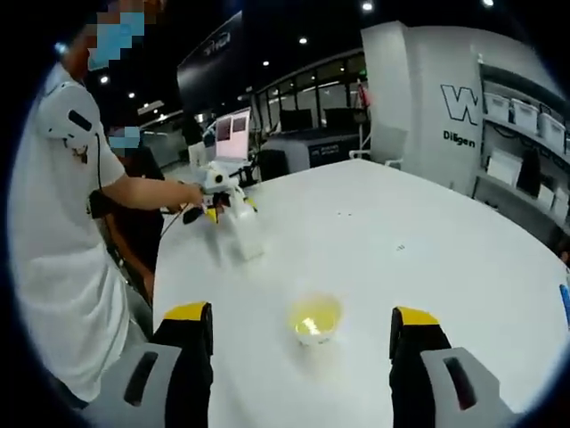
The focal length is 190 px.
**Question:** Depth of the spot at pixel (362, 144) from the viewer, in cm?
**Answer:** 214.9 cm

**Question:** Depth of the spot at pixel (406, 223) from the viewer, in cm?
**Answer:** 49.5 cm

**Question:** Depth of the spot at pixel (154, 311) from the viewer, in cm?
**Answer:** 30.8 cm

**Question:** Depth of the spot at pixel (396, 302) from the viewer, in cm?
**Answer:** 29.0 cm

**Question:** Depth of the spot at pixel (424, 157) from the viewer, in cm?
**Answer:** 165.4 cm

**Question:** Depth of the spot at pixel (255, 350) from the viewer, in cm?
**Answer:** 25.0 cm

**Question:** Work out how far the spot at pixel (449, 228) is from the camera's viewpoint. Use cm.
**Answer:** 43.7 cm

